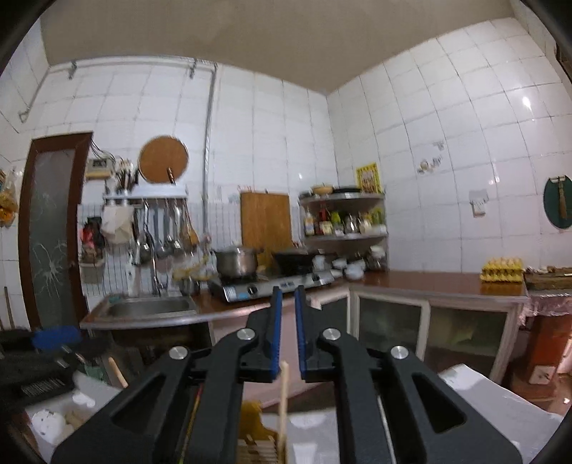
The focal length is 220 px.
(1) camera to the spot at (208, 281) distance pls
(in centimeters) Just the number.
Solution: 131.1
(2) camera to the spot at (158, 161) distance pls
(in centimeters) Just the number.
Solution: 126.0
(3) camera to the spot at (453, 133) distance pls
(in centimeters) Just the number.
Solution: 114.5
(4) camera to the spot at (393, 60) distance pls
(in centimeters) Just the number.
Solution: 141.0
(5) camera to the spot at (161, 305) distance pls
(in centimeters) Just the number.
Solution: 98.2
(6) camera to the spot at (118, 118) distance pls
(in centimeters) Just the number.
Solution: 107.9
